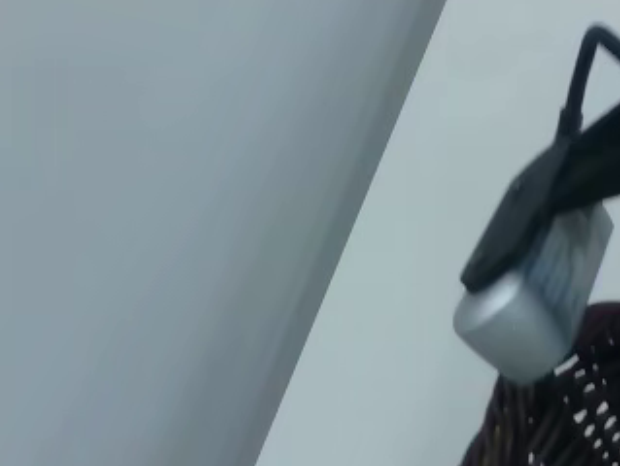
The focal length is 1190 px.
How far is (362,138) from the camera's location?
86.6 cm

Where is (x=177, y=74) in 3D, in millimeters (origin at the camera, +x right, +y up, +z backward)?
(-78, 93, -712)

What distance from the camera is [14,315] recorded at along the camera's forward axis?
63.5 centimetres

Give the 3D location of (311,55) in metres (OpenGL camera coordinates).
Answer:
(0.001, 0.120, -0.812)

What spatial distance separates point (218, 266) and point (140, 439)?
4.75 inches

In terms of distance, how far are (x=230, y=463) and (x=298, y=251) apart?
152mm

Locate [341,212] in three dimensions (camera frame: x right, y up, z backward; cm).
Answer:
(2.2, 1.5, -85.2)

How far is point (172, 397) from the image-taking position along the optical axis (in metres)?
0.737

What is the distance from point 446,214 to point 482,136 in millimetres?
57

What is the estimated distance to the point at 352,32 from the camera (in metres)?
0.844

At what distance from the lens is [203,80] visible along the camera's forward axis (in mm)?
729

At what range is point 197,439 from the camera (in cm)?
75.8

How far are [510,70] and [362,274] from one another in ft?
0.538

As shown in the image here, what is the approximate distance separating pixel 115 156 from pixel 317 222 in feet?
0.652

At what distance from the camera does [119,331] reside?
0.698 metres

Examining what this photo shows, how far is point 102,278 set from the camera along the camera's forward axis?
2.238ft

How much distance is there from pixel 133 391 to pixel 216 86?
194mm

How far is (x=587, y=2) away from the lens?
0.764 m
